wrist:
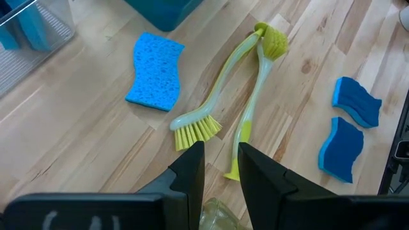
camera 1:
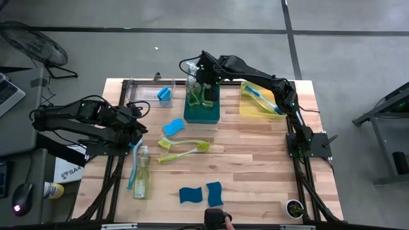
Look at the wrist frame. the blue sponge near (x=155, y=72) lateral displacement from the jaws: left 8cm
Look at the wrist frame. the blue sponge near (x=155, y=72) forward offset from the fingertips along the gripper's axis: 20cm
